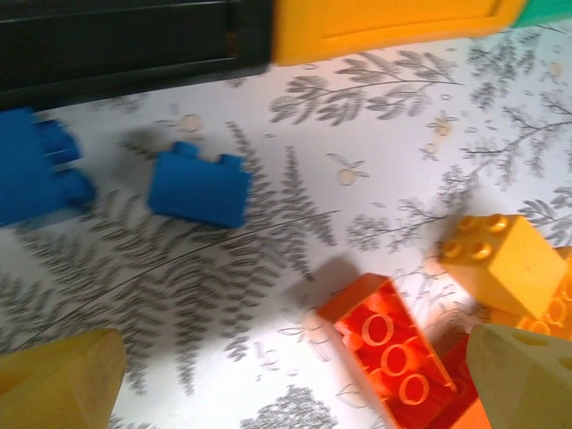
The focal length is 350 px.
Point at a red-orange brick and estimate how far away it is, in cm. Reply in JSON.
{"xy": [383, 344], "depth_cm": 14.6}
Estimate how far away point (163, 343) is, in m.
0.137
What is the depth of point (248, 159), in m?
0.151
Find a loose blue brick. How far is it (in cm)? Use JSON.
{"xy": [199, 184], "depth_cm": 11.4}
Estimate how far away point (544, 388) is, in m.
0.067
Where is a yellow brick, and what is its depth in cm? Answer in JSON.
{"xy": [500, 264], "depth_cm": 15.0}
